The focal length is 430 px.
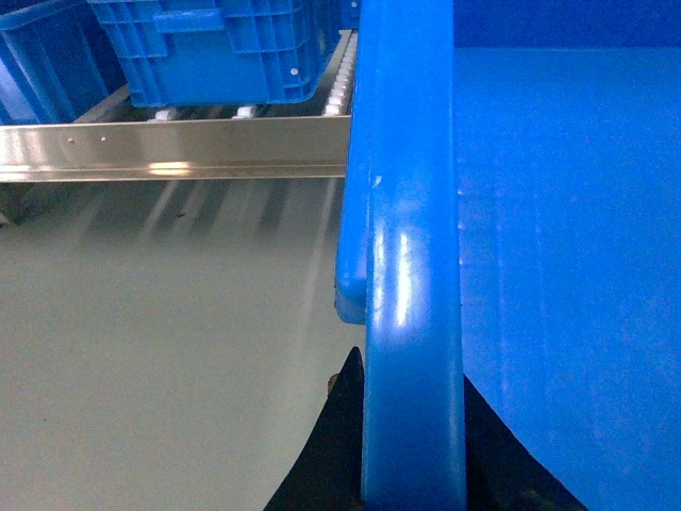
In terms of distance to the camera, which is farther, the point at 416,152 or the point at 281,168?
the point at 281,168

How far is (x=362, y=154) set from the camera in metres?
0.081

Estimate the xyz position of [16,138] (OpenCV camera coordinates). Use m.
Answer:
(-0.565, -0.214, 0.722)

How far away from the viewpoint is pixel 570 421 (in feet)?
0.669

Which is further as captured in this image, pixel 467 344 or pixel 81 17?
pixel 81 17

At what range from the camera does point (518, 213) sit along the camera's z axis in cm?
24.1

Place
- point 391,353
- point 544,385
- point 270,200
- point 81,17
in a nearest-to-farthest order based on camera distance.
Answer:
point 391,353
point 544,385
point 81,17
point 270,200

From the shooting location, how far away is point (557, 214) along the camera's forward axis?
0.241 metres

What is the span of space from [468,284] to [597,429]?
9.1 centimetres

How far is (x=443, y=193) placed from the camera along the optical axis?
0.239ft

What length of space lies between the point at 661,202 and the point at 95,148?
79.2 centimetres

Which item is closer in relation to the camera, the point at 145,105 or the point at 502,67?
the point at 502,67

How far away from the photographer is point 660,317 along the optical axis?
0.220m

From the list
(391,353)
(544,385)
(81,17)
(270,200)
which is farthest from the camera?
(270,200)

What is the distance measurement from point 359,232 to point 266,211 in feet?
3.343

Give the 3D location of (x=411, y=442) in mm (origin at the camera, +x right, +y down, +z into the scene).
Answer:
(9, 25, 62)

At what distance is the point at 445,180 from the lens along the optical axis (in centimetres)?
7.4

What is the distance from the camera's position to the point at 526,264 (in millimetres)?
230

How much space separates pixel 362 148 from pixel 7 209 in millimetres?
1362

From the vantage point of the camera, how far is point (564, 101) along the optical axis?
268mm

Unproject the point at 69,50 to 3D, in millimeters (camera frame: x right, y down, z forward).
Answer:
(-463, -354, 703)
